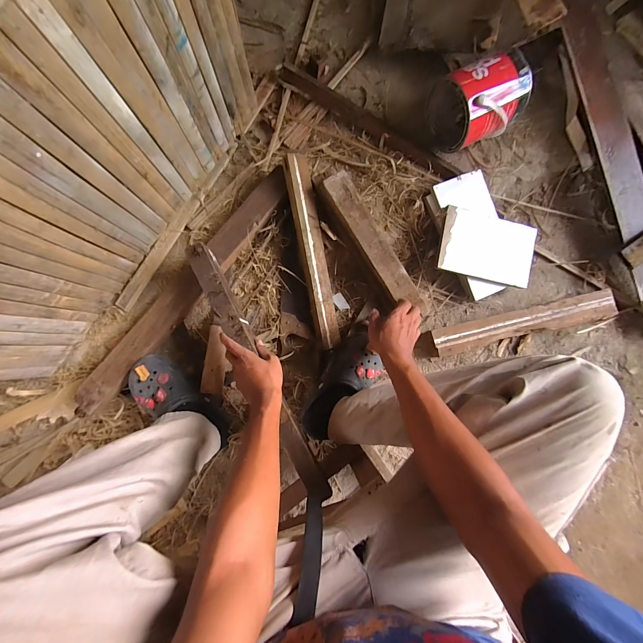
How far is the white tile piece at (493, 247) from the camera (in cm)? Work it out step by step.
Edge pixels: (442, 236), (532, 259)
Physical size ≈ 22.0 cm
Size in the image = √((532 − 442)² + (259 − 236)²) = 93 px
Focal length ≈ 300 px
Depth = focal length × physical size ÷ size in the image = 300 × 22.0 ÷ 93 = 71.0 cm
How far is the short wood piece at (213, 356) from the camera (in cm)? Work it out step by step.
Edge pixels: (219, 326), (207, 394)
Physical size ≈ 15.5 cm
Size in the image = √((219 − 207)² + (394 − 326)²) = 69 px
Depth = focal length × physical size ÷ size in the image = 300 × 15.5 ÷ 69 = 67.4 cm
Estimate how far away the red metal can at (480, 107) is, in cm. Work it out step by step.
Edge pixels: (426, 120), (533, 80)
Physical size ≈ 26.0 cm
Size in the image = √((533 − 426)² + (120 − 80)²) = 114 px
Depth = focal length × physical size ÷ size in the image = 300 × 26.0 ÷ 114 = 68.4 cm
